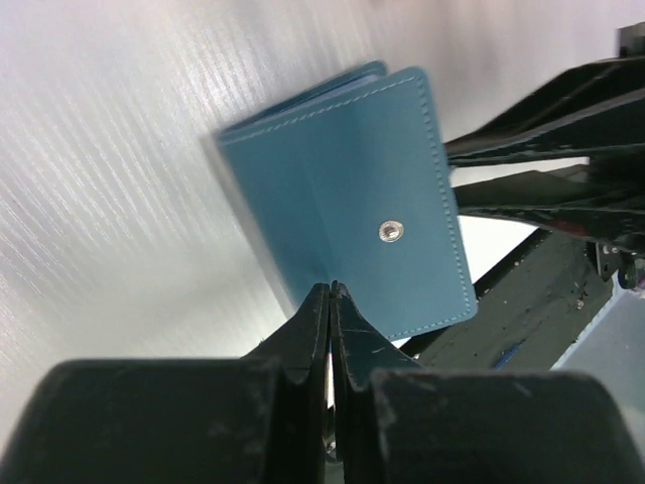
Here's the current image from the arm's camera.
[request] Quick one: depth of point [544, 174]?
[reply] 17 centimetres
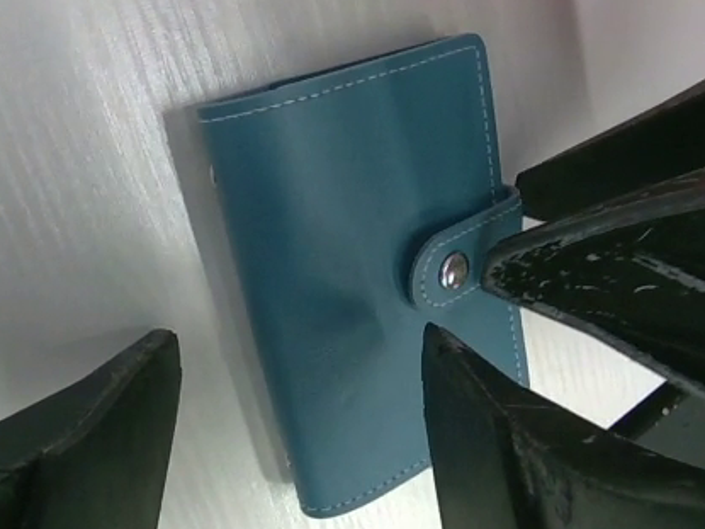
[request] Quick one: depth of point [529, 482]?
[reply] 8 centimetres
